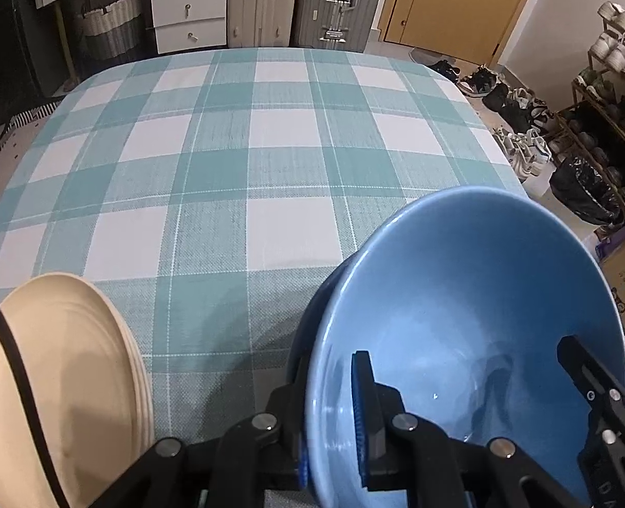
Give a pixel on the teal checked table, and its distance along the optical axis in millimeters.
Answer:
(264, 153), 308 millimeters

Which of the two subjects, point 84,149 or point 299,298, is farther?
point 84,149

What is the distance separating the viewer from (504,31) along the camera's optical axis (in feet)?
4.91

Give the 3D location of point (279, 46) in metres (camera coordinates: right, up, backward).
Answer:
(-0.177, 0.994, -1.263)

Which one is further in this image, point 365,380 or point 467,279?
point 467,279

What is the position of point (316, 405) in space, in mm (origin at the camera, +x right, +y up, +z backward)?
(1, -40, -76)

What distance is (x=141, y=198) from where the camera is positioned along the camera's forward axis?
266 millimetres

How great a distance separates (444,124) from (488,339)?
1.114 ft

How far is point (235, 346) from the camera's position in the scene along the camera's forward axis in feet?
0.68

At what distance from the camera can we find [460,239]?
0.443 ft

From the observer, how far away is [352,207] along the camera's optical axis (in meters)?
0.28

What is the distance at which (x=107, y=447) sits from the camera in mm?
144

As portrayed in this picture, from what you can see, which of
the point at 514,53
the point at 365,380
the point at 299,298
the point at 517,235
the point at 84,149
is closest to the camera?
the point at 365,380

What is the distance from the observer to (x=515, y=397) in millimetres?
146

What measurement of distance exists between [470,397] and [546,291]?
0.246 ft

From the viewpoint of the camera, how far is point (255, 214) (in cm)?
26.7

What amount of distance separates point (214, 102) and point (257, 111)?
0.207 feet

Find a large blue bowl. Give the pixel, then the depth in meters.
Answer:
(468, 317), 0.154 meters

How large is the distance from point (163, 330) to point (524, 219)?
0.775ft
